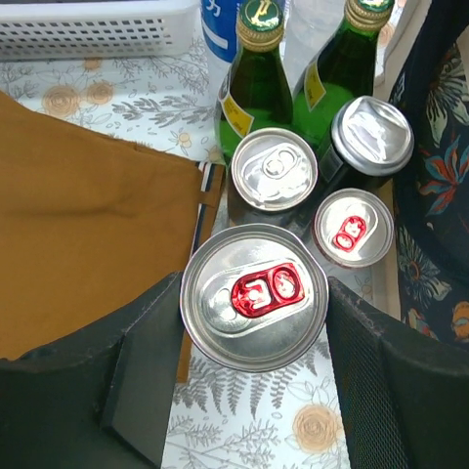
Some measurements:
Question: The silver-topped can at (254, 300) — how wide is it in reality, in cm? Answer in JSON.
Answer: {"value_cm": 5.0}

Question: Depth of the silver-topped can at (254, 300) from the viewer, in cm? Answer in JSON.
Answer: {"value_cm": 12.9}

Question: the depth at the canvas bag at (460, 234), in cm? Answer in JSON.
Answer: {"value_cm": 24.1}

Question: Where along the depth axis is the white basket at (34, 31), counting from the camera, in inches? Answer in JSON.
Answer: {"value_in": 13.4}

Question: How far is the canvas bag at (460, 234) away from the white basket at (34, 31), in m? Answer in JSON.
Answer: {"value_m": 0.389}

